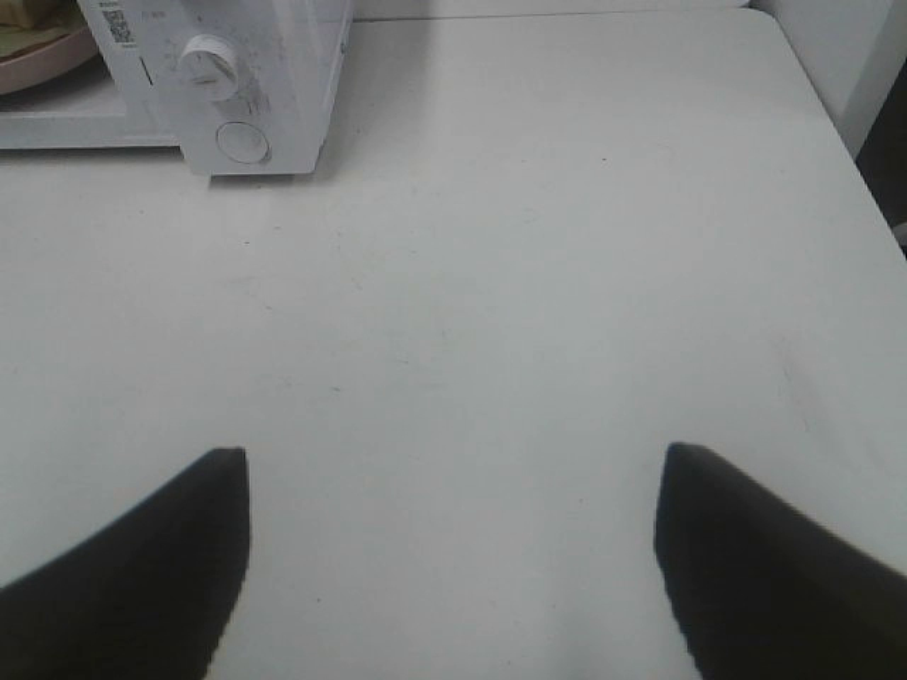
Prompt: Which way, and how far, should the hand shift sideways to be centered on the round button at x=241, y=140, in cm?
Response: 14.0 cm left

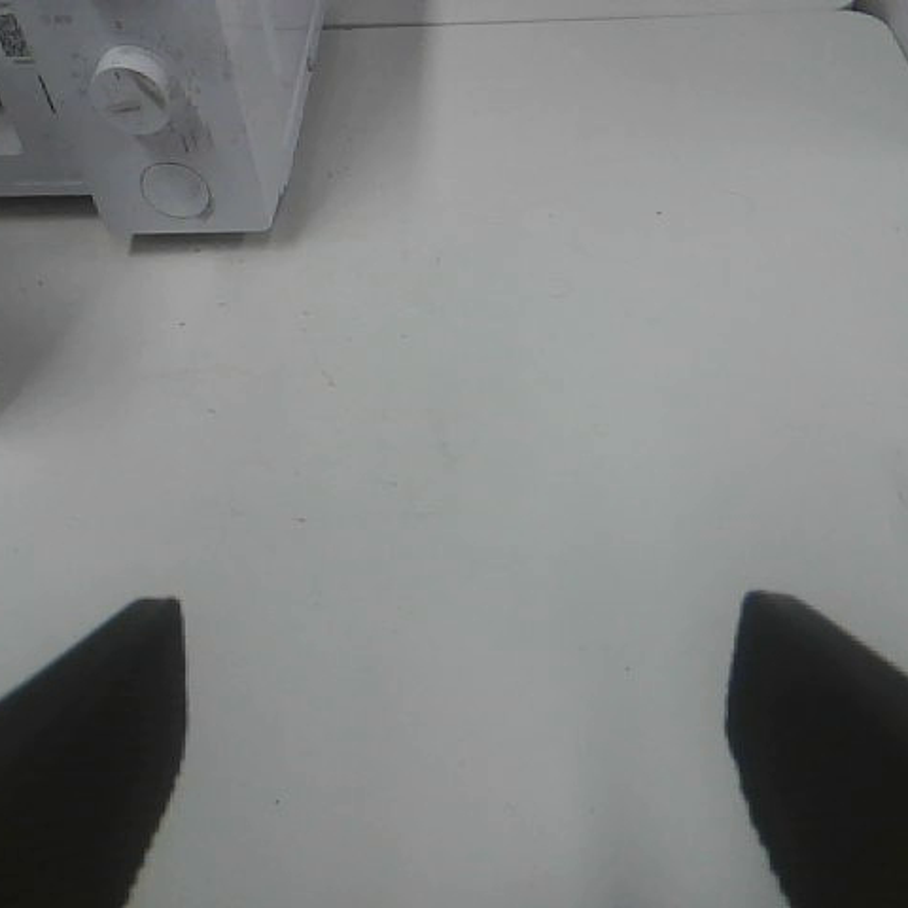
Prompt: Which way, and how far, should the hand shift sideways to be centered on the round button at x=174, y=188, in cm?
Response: 14.0 cm left

